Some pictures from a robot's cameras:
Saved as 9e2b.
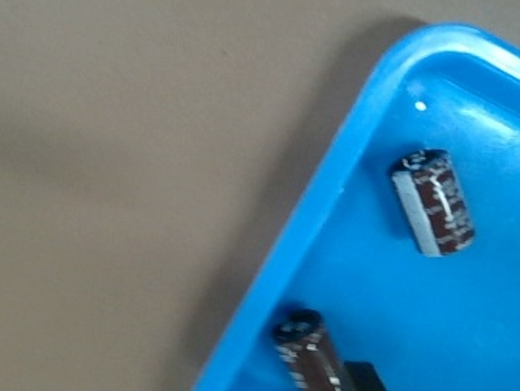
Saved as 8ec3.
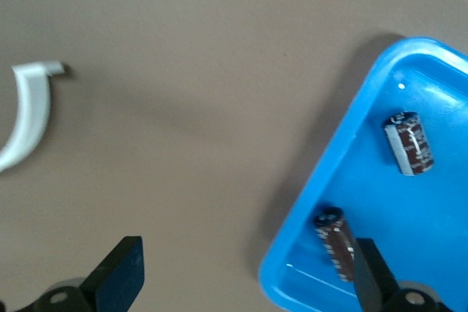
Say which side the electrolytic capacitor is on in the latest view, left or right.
Right.

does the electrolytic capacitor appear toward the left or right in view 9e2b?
Right.

